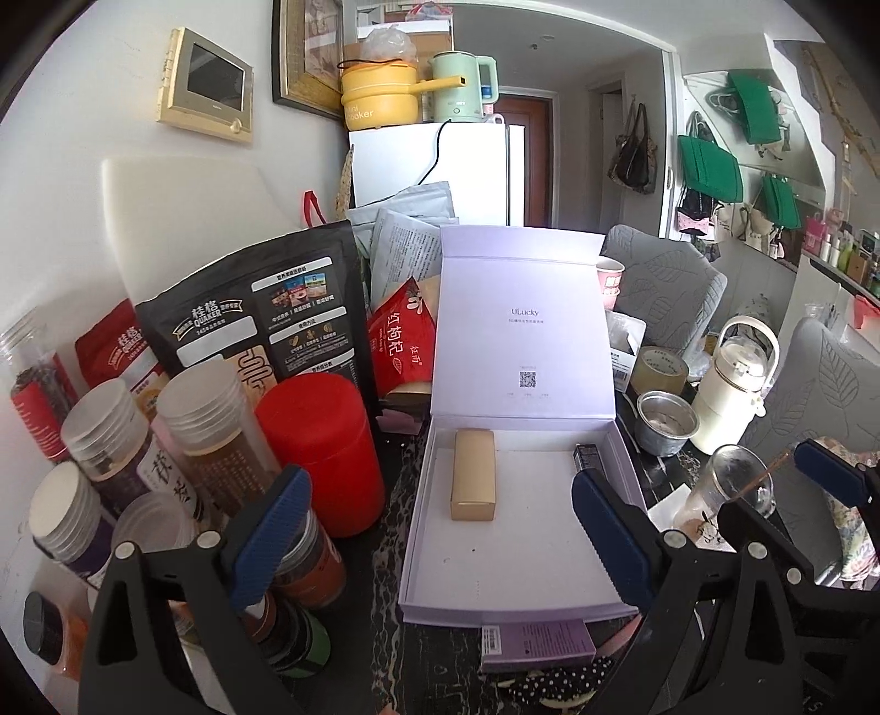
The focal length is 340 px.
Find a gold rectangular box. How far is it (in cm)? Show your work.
Position in the image: (472, 482)
Edge pixels: (452, 475), (495, 475)
Size in the image = 495 - 452 = 43 px
Actual size ~ 4.4 cm
Distance from the camera = focal length * actual size / size in the image = 340 * 4.4 / 43 = 34.8 cm
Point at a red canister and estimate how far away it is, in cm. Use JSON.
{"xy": [325, 450], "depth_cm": 24.8}
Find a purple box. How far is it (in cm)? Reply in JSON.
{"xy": [536, 641], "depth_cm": 19.9}
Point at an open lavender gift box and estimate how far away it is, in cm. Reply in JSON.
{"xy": [550, 583], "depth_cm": 26.1}
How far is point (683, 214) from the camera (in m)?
1.348
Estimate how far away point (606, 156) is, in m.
2.228
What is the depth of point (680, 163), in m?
1.226
